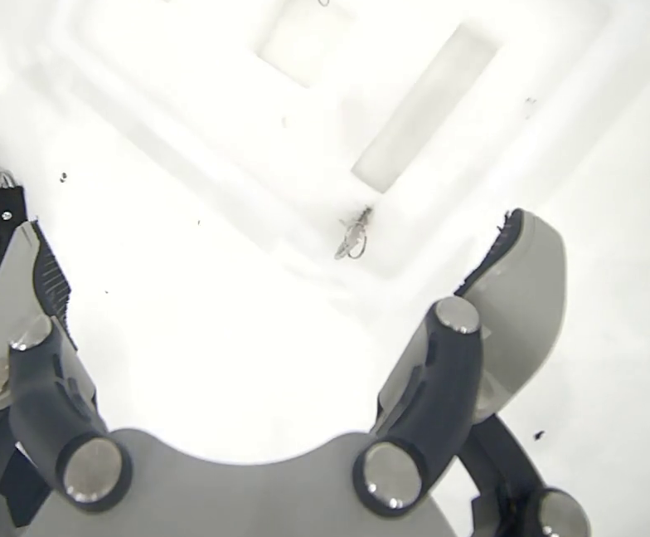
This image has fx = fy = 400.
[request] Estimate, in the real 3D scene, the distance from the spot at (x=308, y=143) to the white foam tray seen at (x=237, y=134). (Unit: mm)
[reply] approx 44 mm
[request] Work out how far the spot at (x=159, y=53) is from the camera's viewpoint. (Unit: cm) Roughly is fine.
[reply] Roughly 22 cm from the viewpoint.
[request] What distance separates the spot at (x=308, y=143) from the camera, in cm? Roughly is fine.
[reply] Its depth is about 23 cm.
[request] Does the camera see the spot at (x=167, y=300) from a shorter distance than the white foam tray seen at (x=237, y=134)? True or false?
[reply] False.
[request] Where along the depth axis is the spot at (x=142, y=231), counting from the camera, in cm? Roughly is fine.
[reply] Depth: 30 cm.
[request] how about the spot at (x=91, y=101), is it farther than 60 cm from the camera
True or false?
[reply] False.
